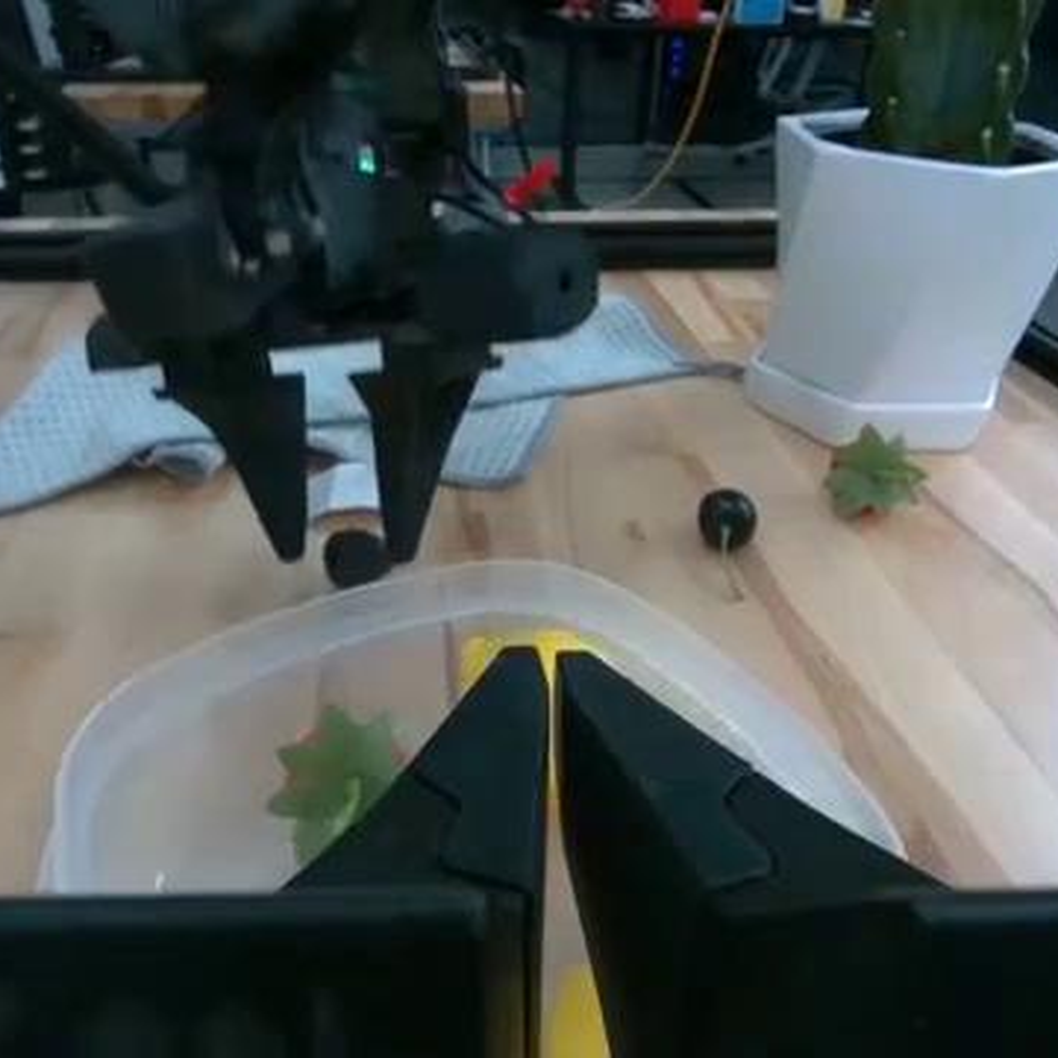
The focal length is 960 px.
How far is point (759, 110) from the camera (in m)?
4.554
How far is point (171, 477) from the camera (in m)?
0.440
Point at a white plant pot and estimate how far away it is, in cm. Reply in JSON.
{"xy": [927, 245], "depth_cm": 41.4}
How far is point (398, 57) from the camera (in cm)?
30.5
